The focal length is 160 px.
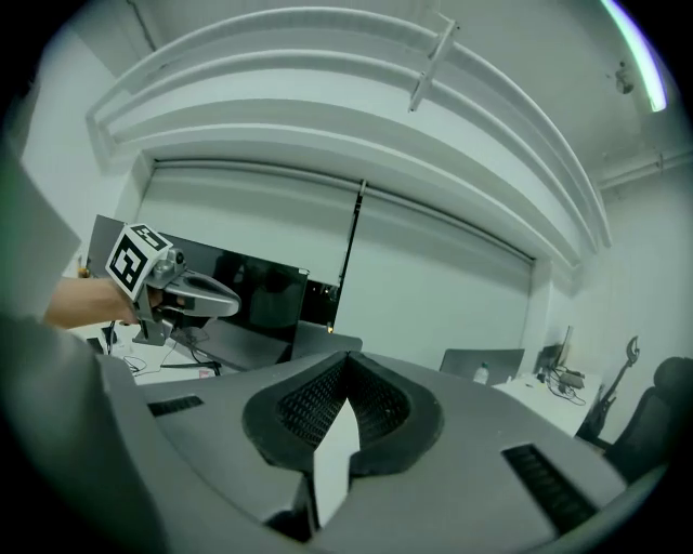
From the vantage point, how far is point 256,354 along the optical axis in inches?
16.94

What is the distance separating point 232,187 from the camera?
0.846m

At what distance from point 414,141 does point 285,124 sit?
0.723 metres

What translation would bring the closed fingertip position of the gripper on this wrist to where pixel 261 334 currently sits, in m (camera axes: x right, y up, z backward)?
(-0.246, -0.132, -0.326)

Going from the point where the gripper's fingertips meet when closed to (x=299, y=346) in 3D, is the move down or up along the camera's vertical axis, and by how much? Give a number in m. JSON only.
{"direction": "down", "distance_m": 0.229}

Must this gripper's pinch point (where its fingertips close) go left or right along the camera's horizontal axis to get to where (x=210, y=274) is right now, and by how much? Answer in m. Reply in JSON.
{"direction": "left", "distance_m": 0.413}

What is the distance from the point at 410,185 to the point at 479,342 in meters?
1.212

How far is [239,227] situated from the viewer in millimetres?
846

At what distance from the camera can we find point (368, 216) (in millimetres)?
935

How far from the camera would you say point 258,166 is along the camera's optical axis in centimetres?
83.3

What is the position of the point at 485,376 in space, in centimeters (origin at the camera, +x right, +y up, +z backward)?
(65.2, -49.1, -55.9)

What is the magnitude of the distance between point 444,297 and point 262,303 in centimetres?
102.1

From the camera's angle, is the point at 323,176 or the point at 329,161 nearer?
the point at 329,161

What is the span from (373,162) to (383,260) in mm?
528

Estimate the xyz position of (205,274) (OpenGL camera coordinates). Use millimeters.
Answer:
(-443, -6, -417)

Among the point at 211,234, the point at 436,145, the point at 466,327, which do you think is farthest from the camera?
the point at 466,327

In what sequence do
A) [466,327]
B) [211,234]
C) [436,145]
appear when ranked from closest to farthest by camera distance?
1. [436,145]
2. [211,234]
3. [466,327]

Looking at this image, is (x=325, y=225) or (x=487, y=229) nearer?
(x=325, y=225)

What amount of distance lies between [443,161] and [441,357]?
1235 mm

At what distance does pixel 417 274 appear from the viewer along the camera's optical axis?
95.0cm

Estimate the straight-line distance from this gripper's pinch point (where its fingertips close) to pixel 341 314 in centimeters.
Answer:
80.4

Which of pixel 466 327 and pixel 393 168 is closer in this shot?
pixel 393 168

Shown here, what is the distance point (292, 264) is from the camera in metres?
0.877

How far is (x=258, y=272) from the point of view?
1.422 ft

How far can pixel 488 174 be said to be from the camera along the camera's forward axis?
72.6cm

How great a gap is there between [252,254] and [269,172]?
521 mm

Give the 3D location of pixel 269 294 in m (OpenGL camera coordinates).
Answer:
(-0.222, -0.064, -0.436)
